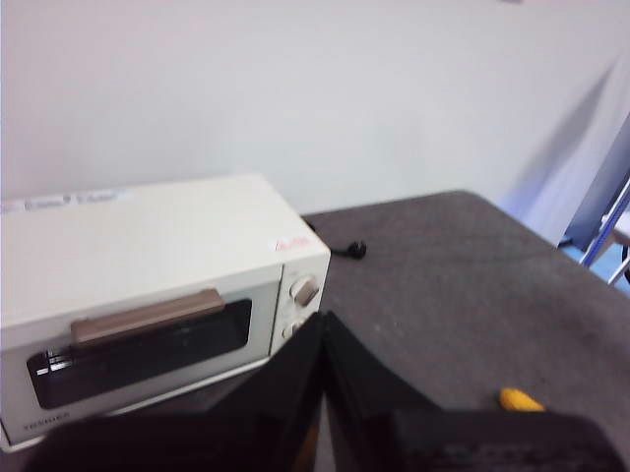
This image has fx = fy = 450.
Input: am i left of the cream-white toaster oven
Output: no
Input: Is the gripper going to be short of the cream-white toaster oven even after moving 20 centimetres in the direction it points?
Output: yes
